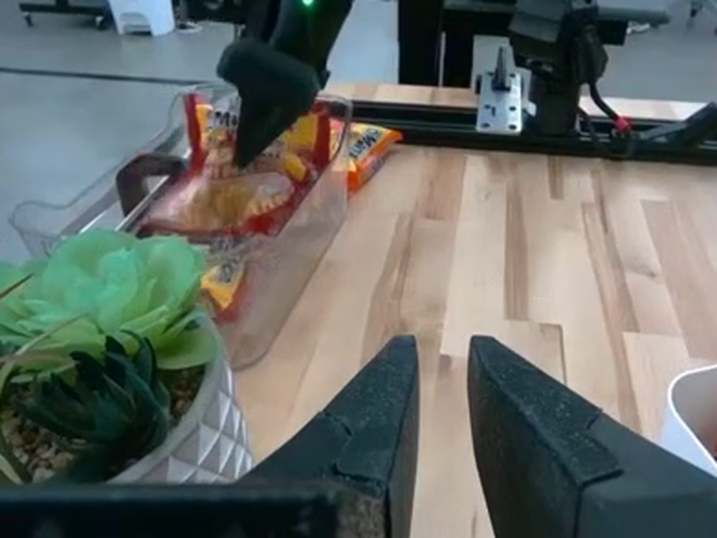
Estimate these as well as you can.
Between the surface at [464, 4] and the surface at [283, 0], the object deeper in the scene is the surface at [464, 4].
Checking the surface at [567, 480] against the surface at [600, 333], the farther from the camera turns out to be the surface at [600, 333].
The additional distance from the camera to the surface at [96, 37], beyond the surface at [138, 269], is 3684 mm.
